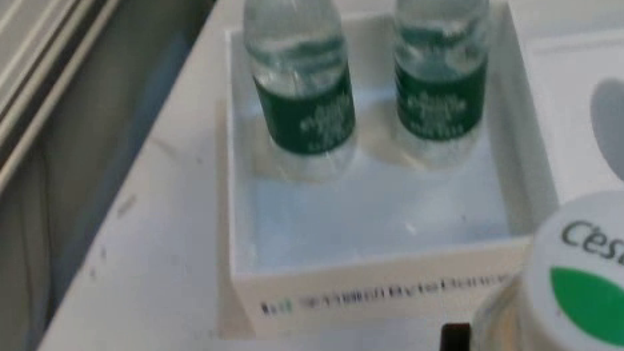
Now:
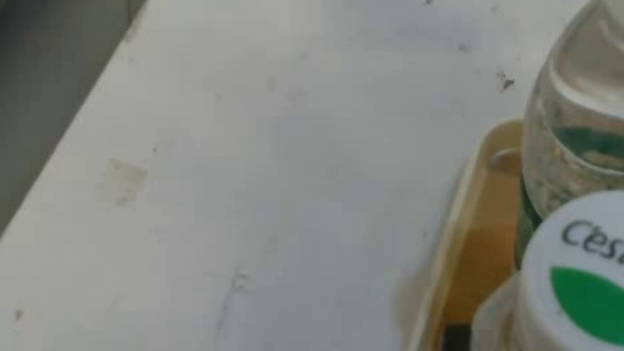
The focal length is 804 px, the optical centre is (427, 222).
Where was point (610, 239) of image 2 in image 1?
moved
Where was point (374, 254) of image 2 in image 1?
out of view
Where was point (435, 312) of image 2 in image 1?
out of view
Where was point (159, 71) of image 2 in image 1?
out of view
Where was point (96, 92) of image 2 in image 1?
out of view
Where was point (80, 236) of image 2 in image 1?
out of view
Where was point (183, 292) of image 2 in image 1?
out of view
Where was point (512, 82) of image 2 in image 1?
out of view
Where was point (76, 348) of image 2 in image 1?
out of view
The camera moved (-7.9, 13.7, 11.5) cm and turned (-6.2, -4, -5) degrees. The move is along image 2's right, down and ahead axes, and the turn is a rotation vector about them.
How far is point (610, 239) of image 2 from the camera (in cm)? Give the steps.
In image 1: it moved, so can't triangulate
Depth by eye ≈ 14.1 cm
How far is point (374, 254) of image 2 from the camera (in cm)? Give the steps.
In image 1: out of view, so can't triangulate
Depth by eye ≈ 34.4 cm
